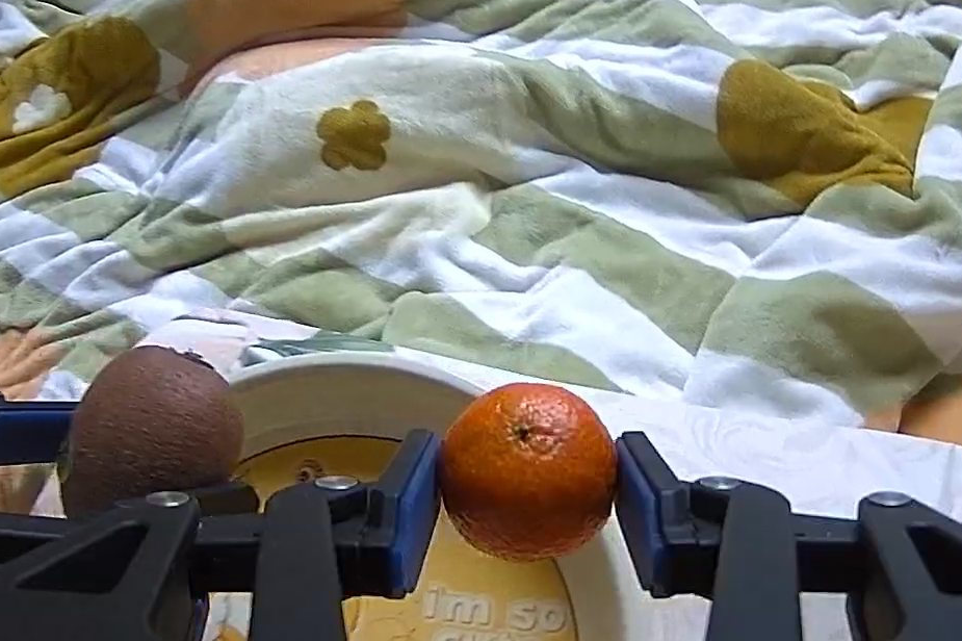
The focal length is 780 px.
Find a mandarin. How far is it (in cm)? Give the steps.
Pixel: (527, 470)
Edges: (528, 384), (528, 562)
Apparent size = 562 - 384 = 178 px
True size ~ 3.1 cm
Depth = focal length * true size / apparent size = 780 * 3.1 / 178 = 13.6 cm
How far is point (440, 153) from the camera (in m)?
0.615
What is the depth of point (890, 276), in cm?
42.6
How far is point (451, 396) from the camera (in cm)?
24.6
